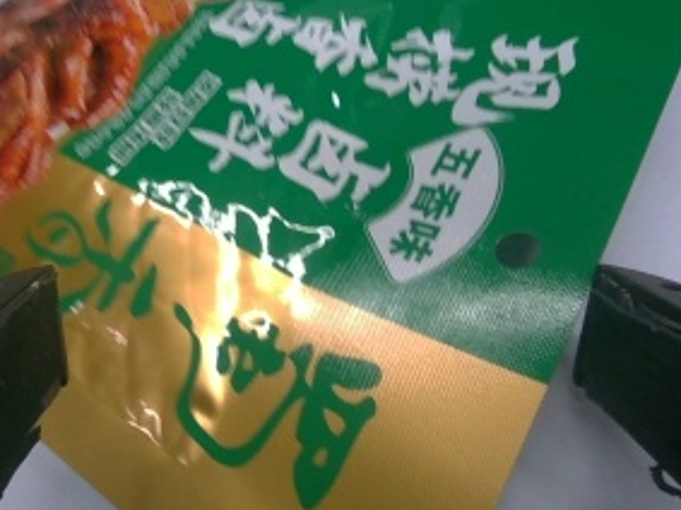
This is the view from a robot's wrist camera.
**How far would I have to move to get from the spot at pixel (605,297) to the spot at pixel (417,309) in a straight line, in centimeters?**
3.4

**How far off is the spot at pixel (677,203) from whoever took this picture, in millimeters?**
122

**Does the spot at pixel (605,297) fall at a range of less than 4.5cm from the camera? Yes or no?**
no

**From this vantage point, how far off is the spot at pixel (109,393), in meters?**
0.109

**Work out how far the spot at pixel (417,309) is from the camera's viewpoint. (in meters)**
0.107

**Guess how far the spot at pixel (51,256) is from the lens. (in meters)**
0.124

